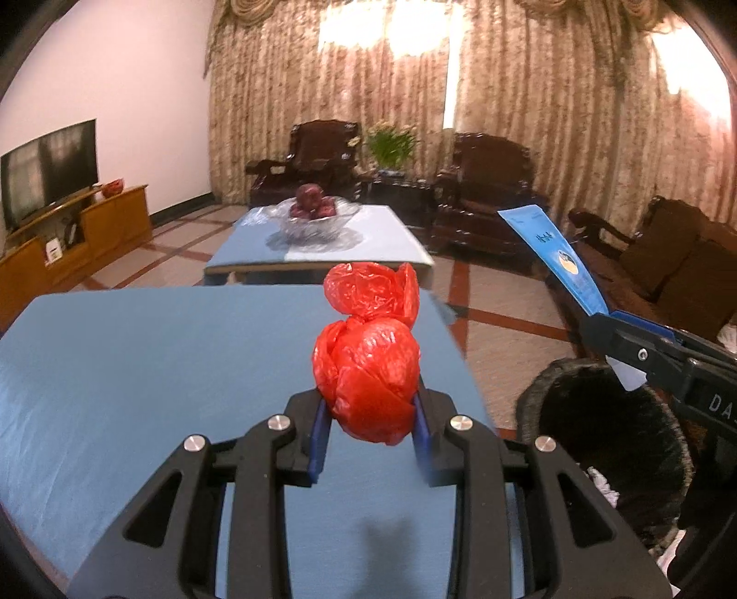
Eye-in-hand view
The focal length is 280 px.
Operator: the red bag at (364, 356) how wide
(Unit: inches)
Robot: 1.5 in
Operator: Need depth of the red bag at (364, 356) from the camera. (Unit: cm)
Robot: 9.1 cm
